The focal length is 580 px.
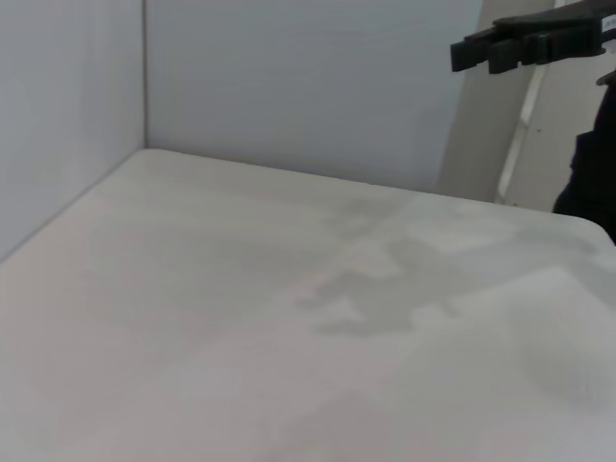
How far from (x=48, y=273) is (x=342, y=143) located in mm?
403

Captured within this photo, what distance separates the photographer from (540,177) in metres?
1.777

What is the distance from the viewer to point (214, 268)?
0.539 m

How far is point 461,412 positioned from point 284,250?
0.238m

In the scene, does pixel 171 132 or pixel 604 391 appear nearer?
pixel 604 391

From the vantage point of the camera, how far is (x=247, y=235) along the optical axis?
60.1 cm

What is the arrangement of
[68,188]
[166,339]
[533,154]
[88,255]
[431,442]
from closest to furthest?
[431,442]
[166,339]
[88,255]
[68,188]
[533,154]

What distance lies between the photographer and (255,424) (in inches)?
15.04

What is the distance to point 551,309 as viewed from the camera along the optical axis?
1.783 ft

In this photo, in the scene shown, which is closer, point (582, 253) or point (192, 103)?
point (582, 253)

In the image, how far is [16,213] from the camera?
1.717ft

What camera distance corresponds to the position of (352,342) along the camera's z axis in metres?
0.468

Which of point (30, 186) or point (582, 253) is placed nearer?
point (30, 186)

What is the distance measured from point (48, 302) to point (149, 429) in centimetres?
15.9

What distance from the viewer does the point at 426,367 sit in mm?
452

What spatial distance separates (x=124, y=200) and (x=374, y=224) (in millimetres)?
275

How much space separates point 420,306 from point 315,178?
28.0cm

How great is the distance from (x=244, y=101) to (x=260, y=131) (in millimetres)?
42

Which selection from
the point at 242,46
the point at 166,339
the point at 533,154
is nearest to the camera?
the point at 166,339

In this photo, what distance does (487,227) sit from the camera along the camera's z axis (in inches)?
26.69

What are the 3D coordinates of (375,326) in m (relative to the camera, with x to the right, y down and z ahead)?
(0.062, 0.077, 0.489)

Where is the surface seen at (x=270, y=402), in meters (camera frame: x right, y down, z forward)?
(-0.021, 0.115, 0.401)

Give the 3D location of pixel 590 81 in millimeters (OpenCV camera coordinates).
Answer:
(778, -413, 1597)
